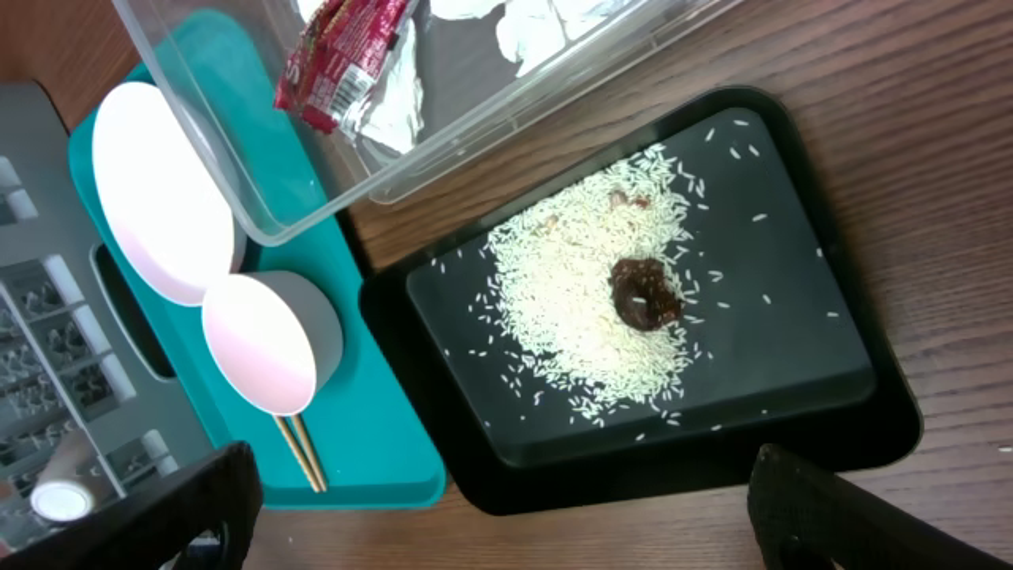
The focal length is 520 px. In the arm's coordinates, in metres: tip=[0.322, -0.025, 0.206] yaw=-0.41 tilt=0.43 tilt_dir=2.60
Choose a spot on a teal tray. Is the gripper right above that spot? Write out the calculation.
Teal tray: at (377, 453)
Spot straight below the gripper: (670, 217)
Gap right in the image: about -0.221 m
Gap up in the image: about -0.238 m
Image right, in the arm's axes = (cos(yaw), sin(yaw)) = (cos(-0.41), sin(-0.41)) = (0.917, -0.399)
Image up, in the arm's axes = (-sin(yaw), cos(yaw)) = (0.399, 0.917)
Move = gap right * image right + gap up * image up = -0.221 * (0.917, -0.399) + (-0.238) * (0.399, 0.917) = (-0.298, -0.130) m
New position = tip + move = (0.322, -0.025) + (-0.298, -0.130) = (0.024, -0.155) m
Distance to move = sqrt((-0.298)^2 + (-0.130)^2) = 0.325 m
Lined up (within 0.02 m)? 0.325 >= 0.02, so no
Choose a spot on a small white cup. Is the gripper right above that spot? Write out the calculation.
Small white cup: at (279, 358)
Spot straight below the gripper: (670, 217)
Gap right in the image: about -0.292 m
Gap up in the image: about -0.146 m
Image right, in the arm's axes = (cos(yaw), sin(yaw)) = (cos(-0.41), sin(-0.41)) = (0.917, -0.399)
Image up, in the arm's axes = (-sin(yaw), cos(yaw)) = (0.399, 0.917)
Move = gap right * image right + gap up * image up = -0.292 * (0.917, -0.399) + (-0.146) * (0.399, 0.917) = (-0.326, -0.017) m
New position = tip + move = (0.322, -0.025) + (-0.326, -0.017) = (-0.004, -0.042) m
Distance to move = sqrt((-0.326)^2 + (-0.017)^2) = 0.326 m
Lined up (within 0.02 m)? 0.326 >= 0.02, so no
